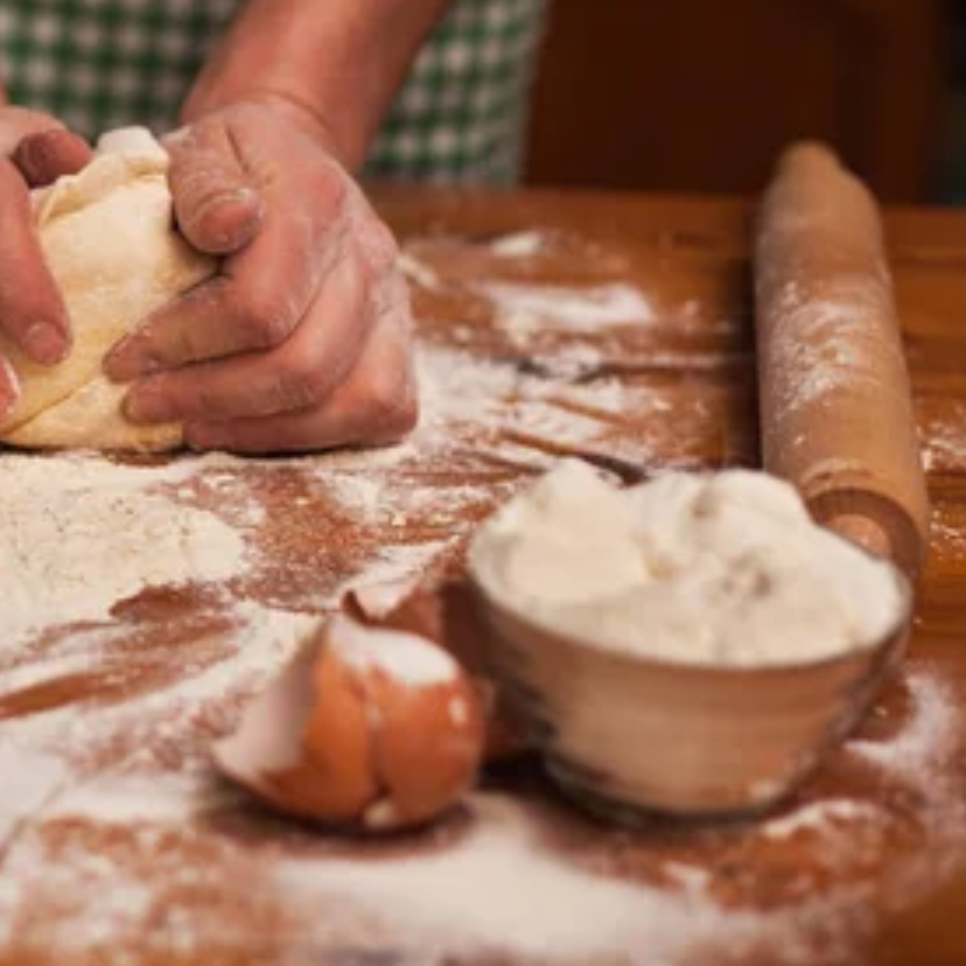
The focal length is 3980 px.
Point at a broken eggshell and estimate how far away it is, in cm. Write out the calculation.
Location: (362, 729)
Edges: (215, 750), (484, 712)
Span in pixels = √((484 - 215)² + (750 - 712)²) = 272 px
Real span ≈ 6.5 cm
Distance from the camera = focal length · real span / span in pixels = 3980 · 6.5 / 272 = 95.1 cm
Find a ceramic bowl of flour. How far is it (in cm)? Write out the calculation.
Location: (680, 638)
Edges: (477, 596), (883, 677)
Span in pixels = √((883 - 477)² + (677 - 596)²) = 414 px
Real span ≈ 9.9 cm
Distance from the camera = focal length · real span / span in pixels = 3980 · 9.9 / 414 = 95.2 cm
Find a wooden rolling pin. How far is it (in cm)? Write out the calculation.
Location: (834, 358)
Edges: (796, 145), (911, 579)
Span in pixels = √((911 - 796)² + (579 - 145)²) = 449 px
Real span ≈ 13.6 cm
Distance from the camera = focal length · real span / span in pixels = 3980 · 13.6 / 449 = 120.6 cm
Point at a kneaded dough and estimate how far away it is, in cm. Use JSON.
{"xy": [99, 295], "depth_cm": 121.1}
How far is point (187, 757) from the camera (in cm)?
99.4
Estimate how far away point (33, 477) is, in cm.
118.3
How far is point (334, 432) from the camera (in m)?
1.21
